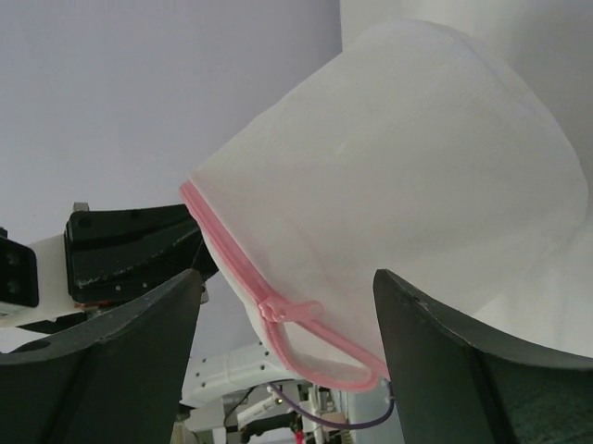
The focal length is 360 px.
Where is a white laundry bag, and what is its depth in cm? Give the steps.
Pixel: (412, 161)
Edge pixels: (247, 309), (528, 89)
Apparent span = √((528 − 247)² + (309 − 89)²) = 357 px
True span ≈ 16.1 cm
Depth = focal length × true span ÷ apparent span = 360 × 16.1 ÷ 357 = 16.2 cm
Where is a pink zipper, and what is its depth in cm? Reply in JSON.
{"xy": [276, 310], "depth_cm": 14.4}
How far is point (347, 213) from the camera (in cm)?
16.4
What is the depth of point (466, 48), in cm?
16.8
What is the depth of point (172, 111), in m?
0.715
